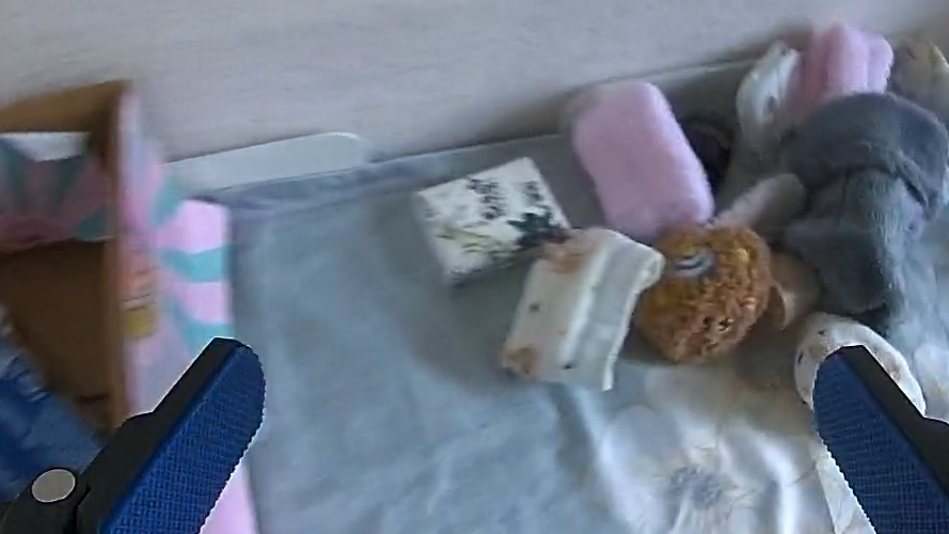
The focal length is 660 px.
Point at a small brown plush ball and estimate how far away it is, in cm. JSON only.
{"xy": [709, 296], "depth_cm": 31.0}
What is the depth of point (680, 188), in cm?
34.2
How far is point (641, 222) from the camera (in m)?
0.343
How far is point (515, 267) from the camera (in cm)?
33.0
